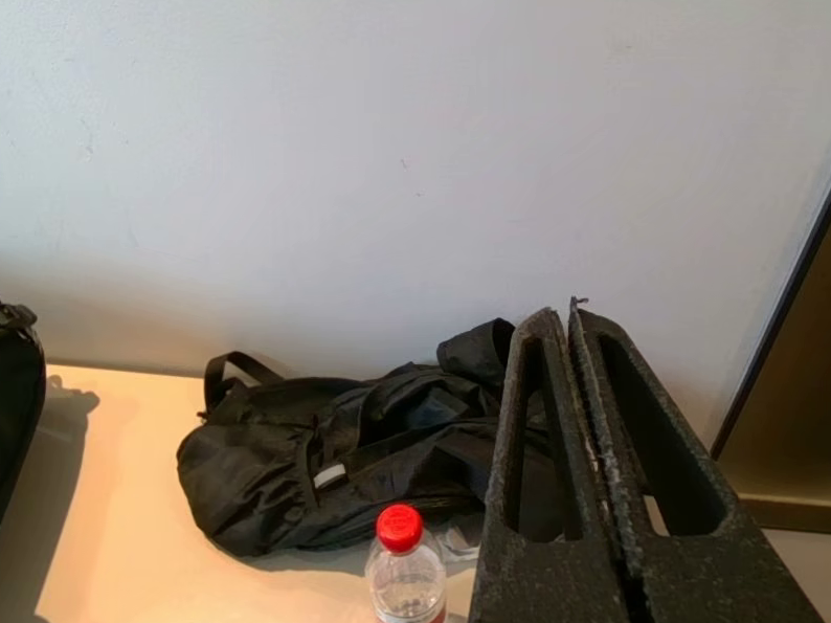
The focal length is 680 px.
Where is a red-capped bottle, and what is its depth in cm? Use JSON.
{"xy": [406, 585], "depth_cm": 52.4}
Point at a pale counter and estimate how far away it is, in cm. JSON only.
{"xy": [114, 566], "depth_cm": 70.2}
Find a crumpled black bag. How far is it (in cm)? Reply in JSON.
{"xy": [322, 461], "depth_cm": 70.0}
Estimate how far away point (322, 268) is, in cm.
73.9
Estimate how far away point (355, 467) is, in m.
0.672
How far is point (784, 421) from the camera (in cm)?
86.2
